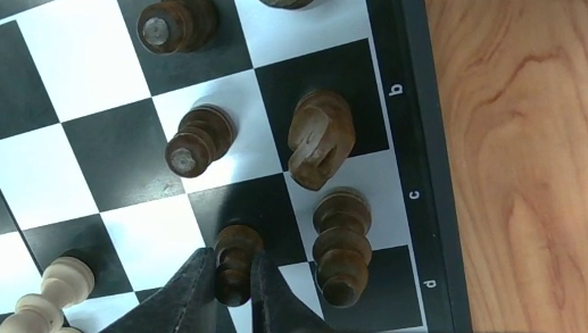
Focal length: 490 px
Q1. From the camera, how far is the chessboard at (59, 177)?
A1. 15.3 cm

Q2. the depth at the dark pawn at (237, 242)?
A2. 14.6 cm

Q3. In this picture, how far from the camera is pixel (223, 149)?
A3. 13.6 cm

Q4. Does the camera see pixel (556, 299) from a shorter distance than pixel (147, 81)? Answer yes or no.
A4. No

